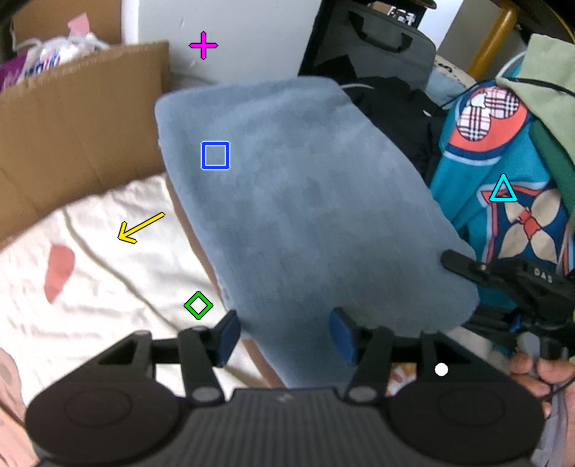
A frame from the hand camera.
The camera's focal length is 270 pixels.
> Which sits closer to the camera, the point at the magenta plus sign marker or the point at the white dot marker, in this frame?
The point at the white dot marker.
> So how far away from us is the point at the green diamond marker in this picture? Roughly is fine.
26 cm.
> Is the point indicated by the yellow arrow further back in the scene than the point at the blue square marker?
Yes.
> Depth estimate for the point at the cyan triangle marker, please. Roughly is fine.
23 cm.
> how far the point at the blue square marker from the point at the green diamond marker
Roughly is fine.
16 cm.
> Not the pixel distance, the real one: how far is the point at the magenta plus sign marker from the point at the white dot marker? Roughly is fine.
36 cm.
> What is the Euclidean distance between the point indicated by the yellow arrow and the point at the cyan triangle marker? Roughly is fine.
46 cm.
